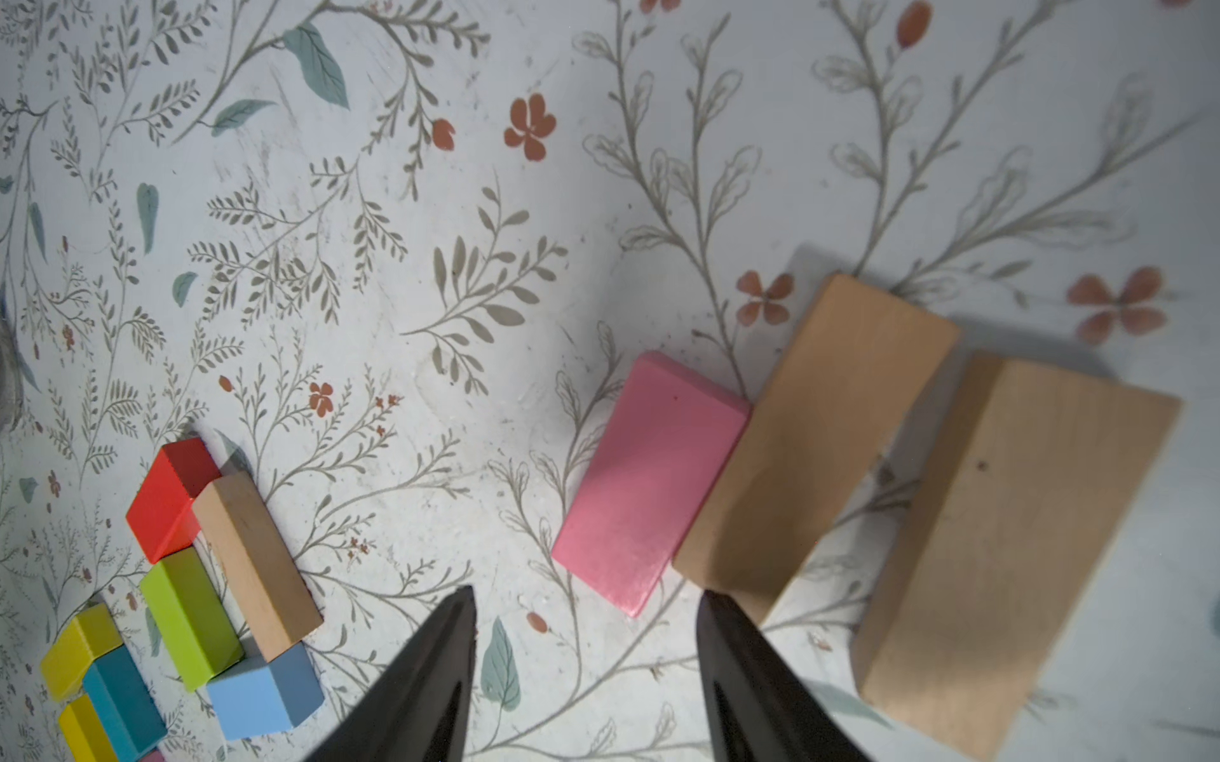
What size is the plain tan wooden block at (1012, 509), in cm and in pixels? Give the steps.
True span: about 7.4 cm
Endpoints: (906, 723), (1081, 374)
Span in the image = sqrt((1081 - 906)^2 + (723 - 374)^2) = 390 px
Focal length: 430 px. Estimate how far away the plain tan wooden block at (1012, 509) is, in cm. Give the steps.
Depth = focal length * true span / span in the image = 430 * 7.4 / 390 = 8.2 cm
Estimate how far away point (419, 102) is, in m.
0.137
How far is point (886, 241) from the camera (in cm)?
9.4
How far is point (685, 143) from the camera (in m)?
0.108
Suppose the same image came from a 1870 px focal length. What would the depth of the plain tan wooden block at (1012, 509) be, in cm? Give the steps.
Depth = focal length * true span / span in the image = 1870 * 7.4 / 390 = 35.5 cm
